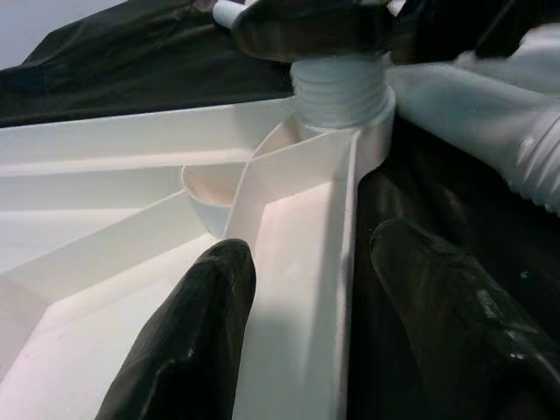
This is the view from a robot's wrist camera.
camera to the surface at (x=50, y=262) distance pls
0.180m
camera to the surface at (x=32, y=284) distance pls
0.183m
camera to the surface at (x=312, y=318) distance pls
0.140m
camera to the surface at (x=444, y=269) distance pls
0.070m
camera to the surface at (x=547, y=201) distance pls
0.140m
camera to the surface at (x=340, y=130) distance pls
0.185m
From this vantage point, how far off is the surface at (x=365, y=131)?
0.186m
Could you work out the distance between the surface at (x=365, y=131) and the surface at (x=50, y=262)?
0.179m
